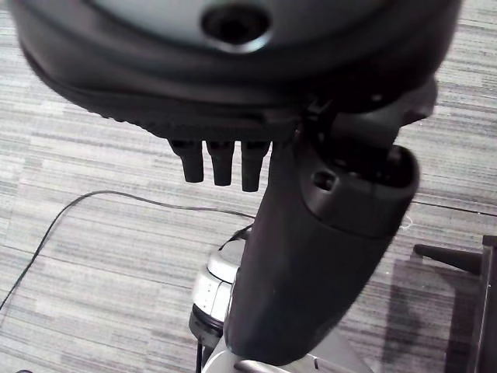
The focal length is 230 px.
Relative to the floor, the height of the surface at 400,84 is 56 centimetres.
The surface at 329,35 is 57 centimetres above the floor.
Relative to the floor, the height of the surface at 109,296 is 0 centimetres.
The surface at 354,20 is 57 centimetres above the floor.
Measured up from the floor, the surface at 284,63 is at 56 centimetres.
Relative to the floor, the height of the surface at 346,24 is 57 centimetres.
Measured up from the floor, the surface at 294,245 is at 0 centimetres.
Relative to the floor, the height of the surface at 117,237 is 53 centimetres.
